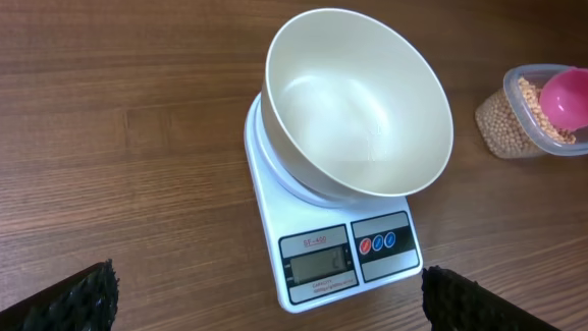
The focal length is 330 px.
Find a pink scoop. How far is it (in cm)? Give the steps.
Position in the image: (573, 92)
Endpoints: (571, 68), (571, 129)
Span in pixels = 129 - 68 = 61 px
True span: about 7.0 cm
Distance = focal length * true span / span in pixels = 330 * 7.0 / 61 = 37.9 cm
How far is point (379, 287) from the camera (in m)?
0.31
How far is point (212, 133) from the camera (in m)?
0.32
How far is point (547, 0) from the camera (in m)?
0.66
